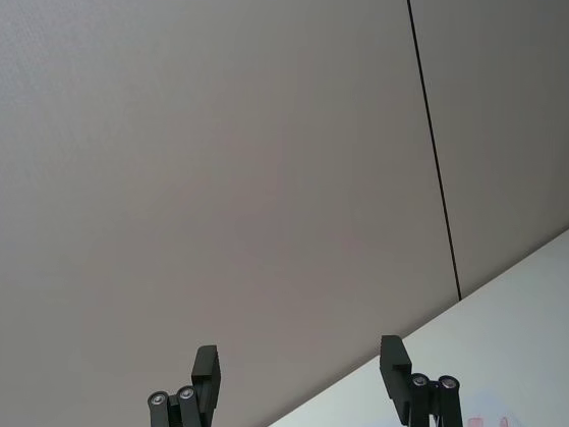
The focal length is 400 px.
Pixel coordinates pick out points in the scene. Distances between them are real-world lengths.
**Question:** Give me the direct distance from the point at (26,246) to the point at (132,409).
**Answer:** Somewhere around 172mm.

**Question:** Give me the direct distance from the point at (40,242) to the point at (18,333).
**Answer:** Somewhere around 75mm.

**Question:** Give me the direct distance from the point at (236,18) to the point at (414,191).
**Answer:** Somewhere around 272mm.

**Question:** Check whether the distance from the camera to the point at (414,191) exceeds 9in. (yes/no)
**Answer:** Yes

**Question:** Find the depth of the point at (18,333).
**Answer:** The camera is 308mm from the point at (18,333).

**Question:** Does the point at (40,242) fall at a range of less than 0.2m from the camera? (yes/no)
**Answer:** No

